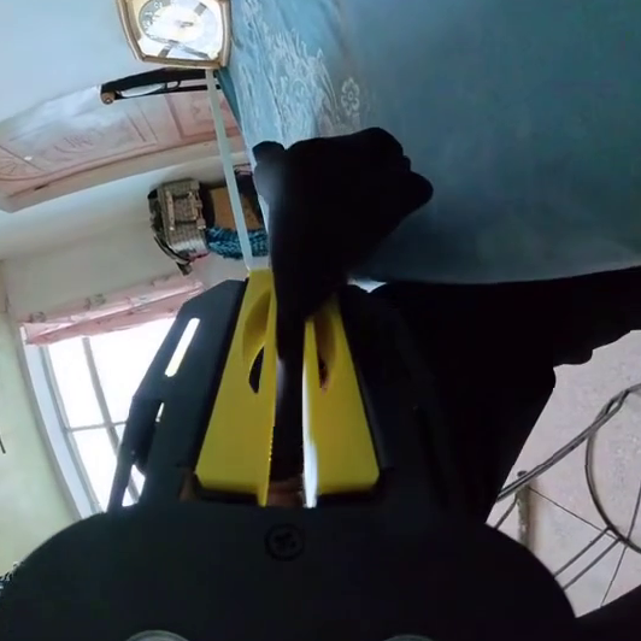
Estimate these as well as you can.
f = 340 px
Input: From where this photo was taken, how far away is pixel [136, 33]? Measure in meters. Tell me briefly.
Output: I'd estimate 0.87 metres.
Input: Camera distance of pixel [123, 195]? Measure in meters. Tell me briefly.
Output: Roughly 2.57 metres from the viewpoint.
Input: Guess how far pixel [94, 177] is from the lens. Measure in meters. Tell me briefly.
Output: Pixel [94, 177] sits about 2.17 metres away.
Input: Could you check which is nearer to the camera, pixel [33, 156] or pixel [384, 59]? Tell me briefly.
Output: That would be pixel [384, 59].
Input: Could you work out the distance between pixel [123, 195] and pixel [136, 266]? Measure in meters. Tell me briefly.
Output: My estimate is 1.03 metres.
